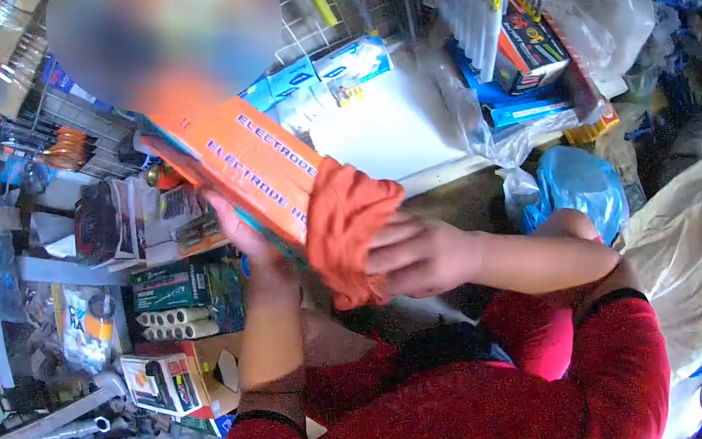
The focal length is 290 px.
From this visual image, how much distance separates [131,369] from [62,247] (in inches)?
15.76

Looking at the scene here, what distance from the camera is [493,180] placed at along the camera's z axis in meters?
0.85

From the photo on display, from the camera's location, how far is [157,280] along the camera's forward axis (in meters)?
0.65

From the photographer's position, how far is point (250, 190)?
239mm

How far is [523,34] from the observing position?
37.1 cm

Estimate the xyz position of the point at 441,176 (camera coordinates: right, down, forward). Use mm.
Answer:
(265, -122, 811)

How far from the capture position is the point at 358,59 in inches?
19.75

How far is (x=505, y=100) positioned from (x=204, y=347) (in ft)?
2.75

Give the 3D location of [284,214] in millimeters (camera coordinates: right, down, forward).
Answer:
(-59, -4, 253)

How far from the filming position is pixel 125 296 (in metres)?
0.67

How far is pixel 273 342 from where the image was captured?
1.159 feet

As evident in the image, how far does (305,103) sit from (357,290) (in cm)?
40.5

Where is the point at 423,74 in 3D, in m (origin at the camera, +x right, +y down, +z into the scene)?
(0.154, -0.290, 0.522)

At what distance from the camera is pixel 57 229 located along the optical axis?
49.8 centimetres

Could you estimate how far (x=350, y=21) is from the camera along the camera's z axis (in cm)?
47.1
